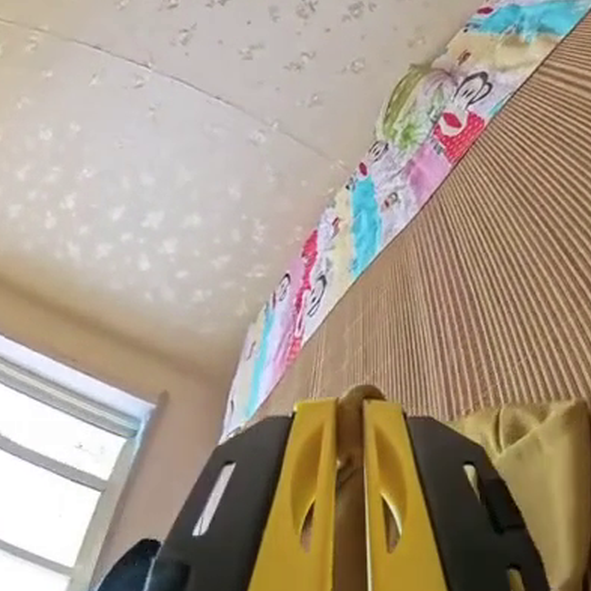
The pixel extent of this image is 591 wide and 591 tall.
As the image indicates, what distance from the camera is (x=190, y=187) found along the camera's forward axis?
6.490ft

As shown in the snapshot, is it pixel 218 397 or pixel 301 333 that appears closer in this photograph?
pixel 301 333

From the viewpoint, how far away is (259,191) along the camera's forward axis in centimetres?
194.7

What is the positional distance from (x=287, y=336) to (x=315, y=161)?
31.82 inches

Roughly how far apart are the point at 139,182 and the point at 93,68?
58.4 centimetres

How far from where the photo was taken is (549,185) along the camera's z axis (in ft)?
1.675

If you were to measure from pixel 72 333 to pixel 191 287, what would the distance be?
2.830 feet

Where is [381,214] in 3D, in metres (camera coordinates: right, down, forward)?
(0.241, -0.239, 1.209)

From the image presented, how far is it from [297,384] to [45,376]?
6.636 ft

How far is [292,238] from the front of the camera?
6.734 ft

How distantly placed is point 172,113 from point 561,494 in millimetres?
1948

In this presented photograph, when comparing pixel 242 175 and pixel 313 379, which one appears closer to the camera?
pixel 313 379

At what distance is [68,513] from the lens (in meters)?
1.908

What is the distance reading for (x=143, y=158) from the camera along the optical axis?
1.915 m

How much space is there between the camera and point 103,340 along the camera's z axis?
2503 mm

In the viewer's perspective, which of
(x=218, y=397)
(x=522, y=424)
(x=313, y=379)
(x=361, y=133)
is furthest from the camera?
(x=218, y=397)

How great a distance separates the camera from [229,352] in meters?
2.522

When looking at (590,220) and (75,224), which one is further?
(75,224)

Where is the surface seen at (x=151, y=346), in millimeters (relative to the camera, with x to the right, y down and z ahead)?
(-911, 290, 2578)

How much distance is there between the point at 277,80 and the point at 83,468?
2203 millimetres

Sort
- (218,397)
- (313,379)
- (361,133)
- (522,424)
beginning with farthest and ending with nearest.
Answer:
(218,397), (361,133), (313,379), (522,424)

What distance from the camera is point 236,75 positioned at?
5.455 feet

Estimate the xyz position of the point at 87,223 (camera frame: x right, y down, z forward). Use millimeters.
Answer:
(-1092, -425, 2139)
